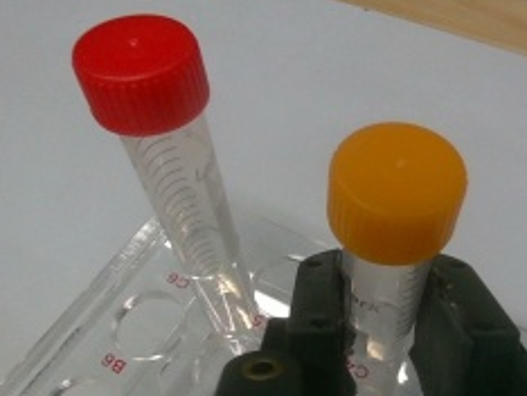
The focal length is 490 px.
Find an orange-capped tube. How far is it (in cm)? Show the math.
Location: (397, 167)
Opposite edges: (329, 219), (435, 255)
Apparent size = √((435 - 329)² + (255 - 219)²) = 112 px
True size ≈ 1.4 cm
Distance from the camera = focal length · true size / apparent size = 490 · 1.4 / 112 = 6.1 cm
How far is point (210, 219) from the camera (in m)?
0.109
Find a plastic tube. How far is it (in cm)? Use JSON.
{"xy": [136, 57], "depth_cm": 7.8}
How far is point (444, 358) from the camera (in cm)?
8.1
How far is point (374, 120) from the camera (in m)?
0.255
